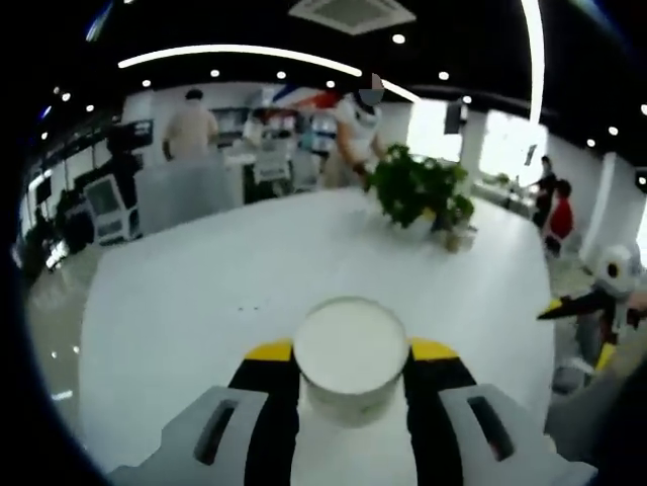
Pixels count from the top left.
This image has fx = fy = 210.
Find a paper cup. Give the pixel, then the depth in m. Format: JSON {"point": [350, 348], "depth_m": 0.087}
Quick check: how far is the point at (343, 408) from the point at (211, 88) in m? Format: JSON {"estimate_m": 5.271}
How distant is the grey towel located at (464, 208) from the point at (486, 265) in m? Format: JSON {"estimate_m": null}
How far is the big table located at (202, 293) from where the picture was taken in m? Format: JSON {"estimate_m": 0.402}
